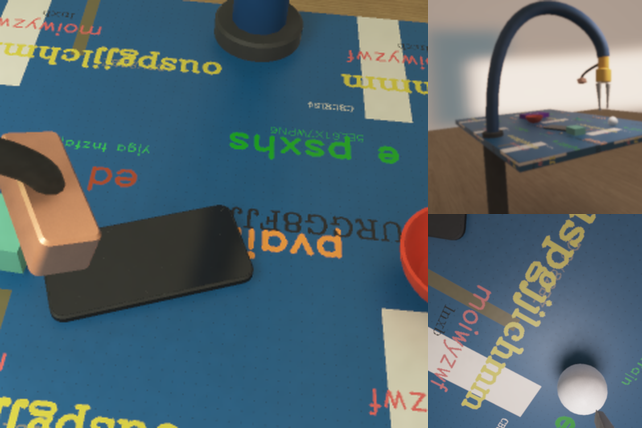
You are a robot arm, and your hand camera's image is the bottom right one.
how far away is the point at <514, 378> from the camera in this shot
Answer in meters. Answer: 0.231 m
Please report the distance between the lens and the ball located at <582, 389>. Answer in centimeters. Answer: 18.6 cm
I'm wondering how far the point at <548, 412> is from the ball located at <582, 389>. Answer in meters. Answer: 0.073 m
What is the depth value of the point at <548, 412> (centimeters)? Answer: 24.3 cm
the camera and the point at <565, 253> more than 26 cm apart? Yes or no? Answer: no
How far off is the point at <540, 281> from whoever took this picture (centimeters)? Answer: 19.9 cm
